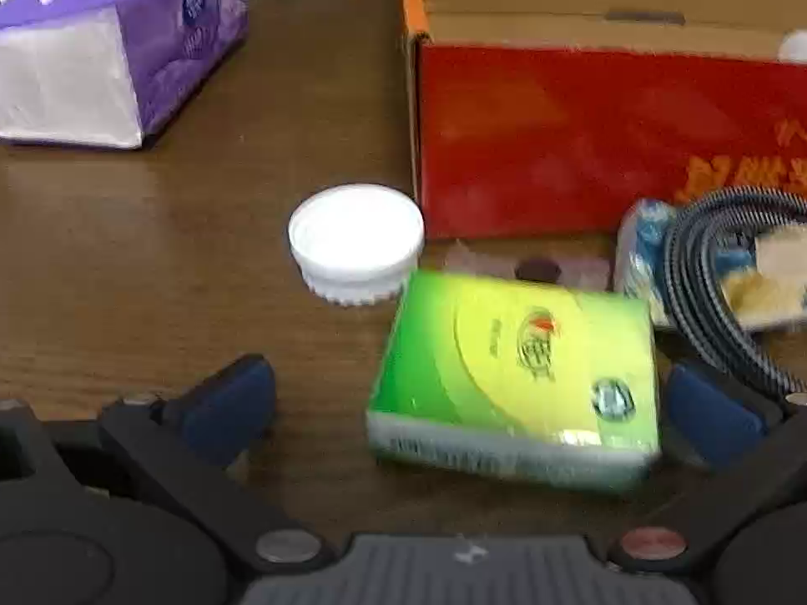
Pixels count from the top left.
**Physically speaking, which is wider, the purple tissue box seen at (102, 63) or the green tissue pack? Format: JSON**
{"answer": "purple tissue box"}

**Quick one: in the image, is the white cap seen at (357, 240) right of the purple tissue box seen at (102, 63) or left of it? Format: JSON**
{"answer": "right"}

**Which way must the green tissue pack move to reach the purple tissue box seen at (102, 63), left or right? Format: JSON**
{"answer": "left"}

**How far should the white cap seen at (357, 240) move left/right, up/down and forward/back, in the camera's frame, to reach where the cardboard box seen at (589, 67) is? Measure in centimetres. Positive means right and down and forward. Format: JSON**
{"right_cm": 6.7, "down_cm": -4.9, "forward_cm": -1.4}

